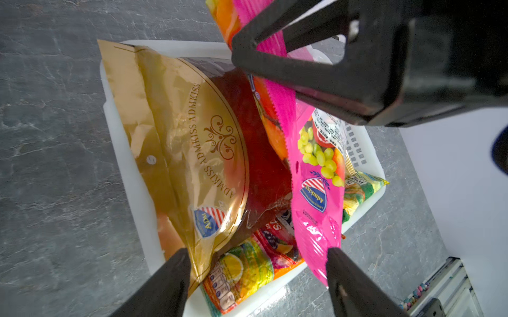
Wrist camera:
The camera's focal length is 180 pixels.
<question>which closer to fingertip, the yellow-orange bag located at (242, 269) or the white basket located at (123, 154)</question>
<answer>The yellow-orange bag</answer>
<question>The gold-and-red bag located at (186, 143) — how far ahead of the fingertips along the approach axis?</question>
<answer>Approx. 8.8 cm</answer>
<question>Checking alignment with the gold-and-red bag located at (186, 143): does the arm go left or right?</question>
<answer>Left</answer>
